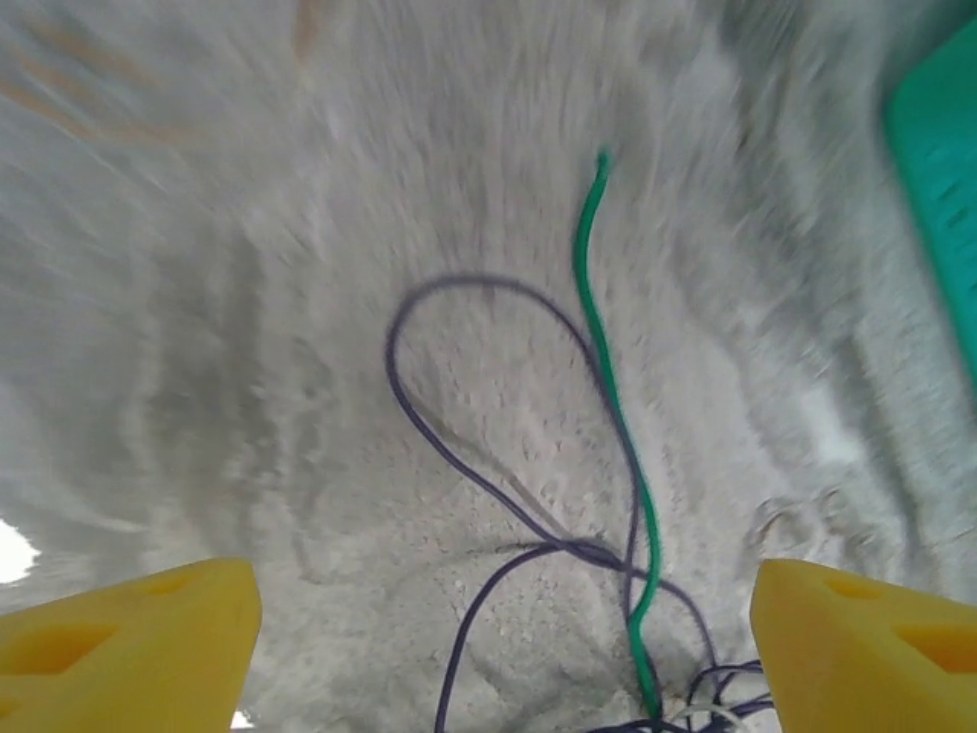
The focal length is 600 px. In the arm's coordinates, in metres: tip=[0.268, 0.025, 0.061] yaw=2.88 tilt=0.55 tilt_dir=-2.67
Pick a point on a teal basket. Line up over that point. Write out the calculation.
Teal basket: pixel (931, 115)
Spot straight below the gripper: (417, 505)
Gap right in the picture ≈ 0.139 m
Gap up in the picture ≈ 0.096 m
Picture right, in the arm's axes = (cos(yaw), sin(yaw)) = (cos(2.88), sin(2.88)) = (-0.966, 0.259)
Picture up, in the arm's axes = (-sin(yaw), cos(yaw)) = (-0.259, -0.966)
Move = gap right · picture right + gap up · picture up = 0.139 · (-0.966, 0.259) + 0.096 · (-0.259, -0.966) = (-0.159, -0.057) m
Target = tip + move = (0.268, 0.025) + (-0.159, -0.057) = (0.109, -0.032) m
Distance to move = √((-0.159)² + (-0.057)²) = 0.169 m
Lined up before the move (within 0.02 m)? 0.169 ≥ 0.02, so no
